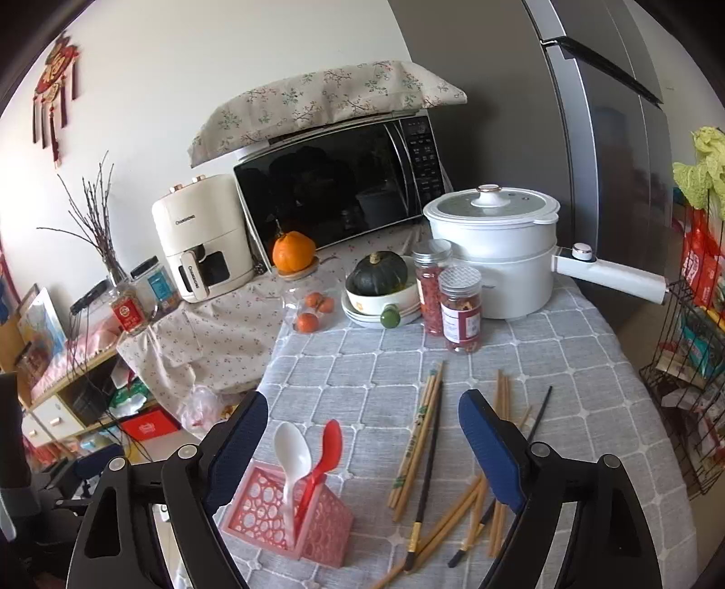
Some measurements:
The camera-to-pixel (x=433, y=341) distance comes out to 433 mm.
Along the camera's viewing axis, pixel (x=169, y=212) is 492 mm out.
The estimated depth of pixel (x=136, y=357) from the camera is 579 mm.
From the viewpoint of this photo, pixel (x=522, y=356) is 350 mm away.
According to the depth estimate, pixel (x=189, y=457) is 64 mm from the camera.
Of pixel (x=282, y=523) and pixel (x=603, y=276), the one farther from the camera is pixel (x=603, y=276).
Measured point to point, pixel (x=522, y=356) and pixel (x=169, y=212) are 751 mm apart.
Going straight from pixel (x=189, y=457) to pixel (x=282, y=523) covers 223 mm.
